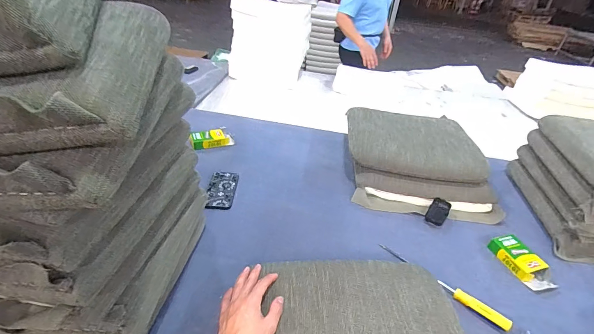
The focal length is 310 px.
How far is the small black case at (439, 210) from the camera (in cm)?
92.0
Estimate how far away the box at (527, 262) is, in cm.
78.7
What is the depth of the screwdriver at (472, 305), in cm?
67.1
